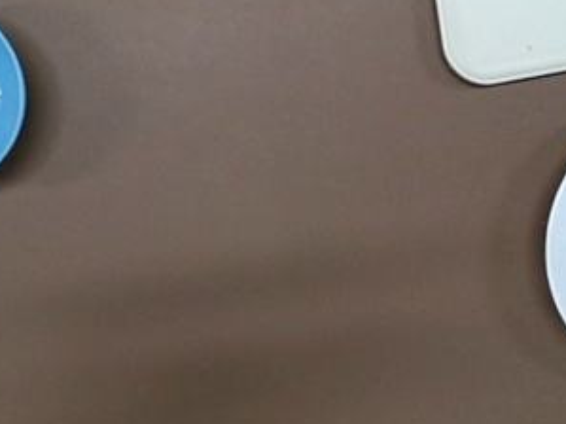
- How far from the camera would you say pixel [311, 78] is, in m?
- About 0.548 m.
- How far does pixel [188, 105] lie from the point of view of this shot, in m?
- Approximately 0.545 m.
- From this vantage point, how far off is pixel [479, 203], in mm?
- Its depth is about 569 mm.
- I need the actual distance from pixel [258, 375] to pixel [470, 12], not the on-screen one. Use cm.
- About 32.0 cm.
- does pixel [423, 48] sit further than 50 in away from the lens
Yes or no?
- no
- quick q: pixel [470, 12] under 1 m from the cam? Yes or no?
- yes
